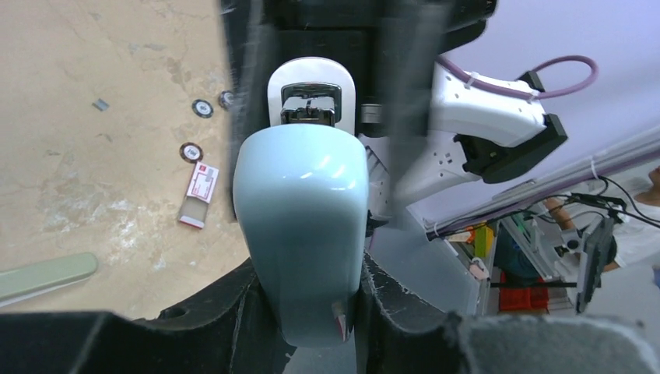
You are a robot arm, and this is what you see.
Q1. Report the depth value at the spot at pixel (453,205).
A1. 88.5cm

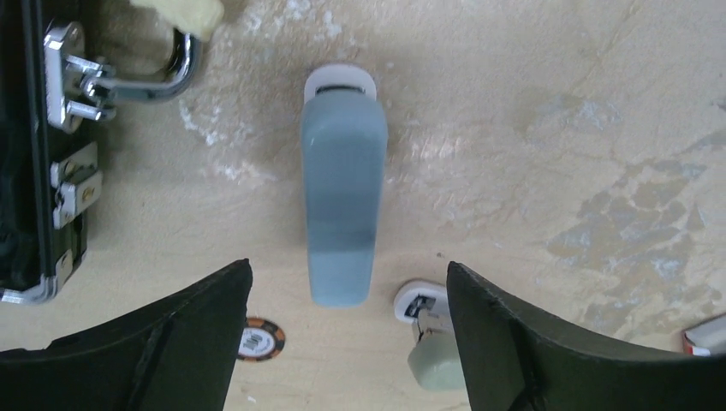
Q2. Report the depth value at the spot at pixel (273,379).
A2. 25.9cm

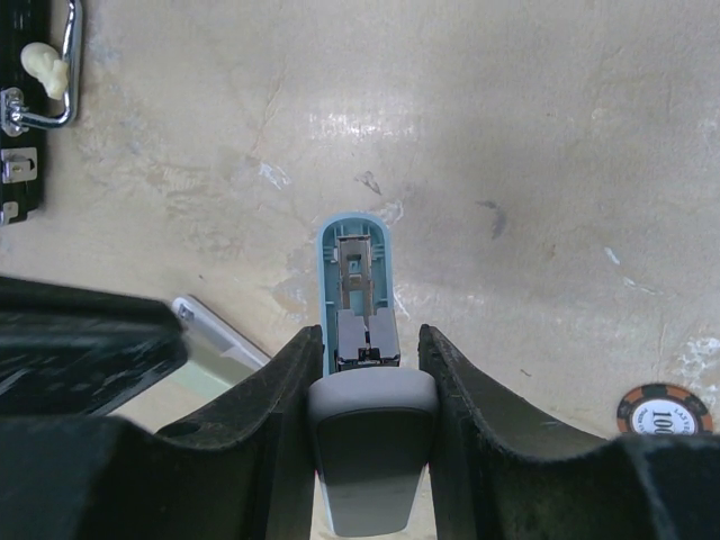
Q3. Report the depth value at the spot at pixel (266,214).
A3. 31.0cm

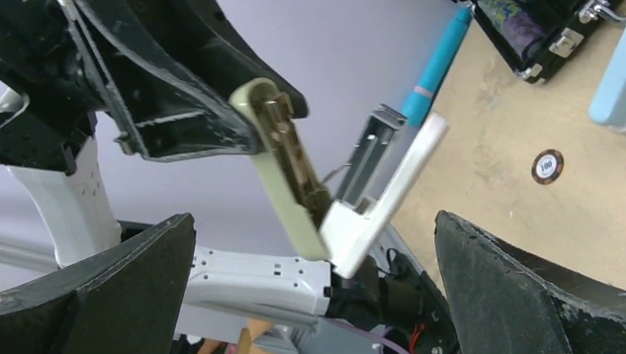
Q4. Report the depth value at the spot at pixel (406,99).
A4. 79.5cm

